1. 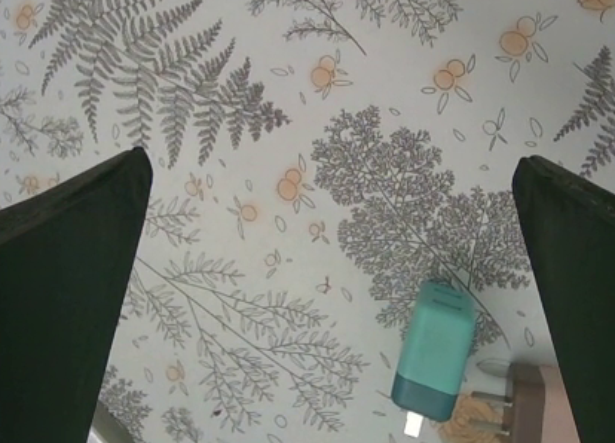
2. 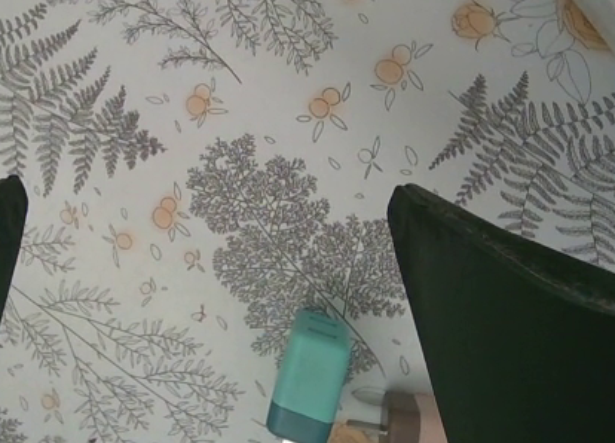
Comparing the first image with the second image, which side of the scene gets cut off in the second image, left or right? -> left
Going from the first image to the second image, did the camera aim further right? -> yes
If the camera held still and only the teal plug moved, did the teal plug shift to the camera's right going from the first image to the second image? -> no
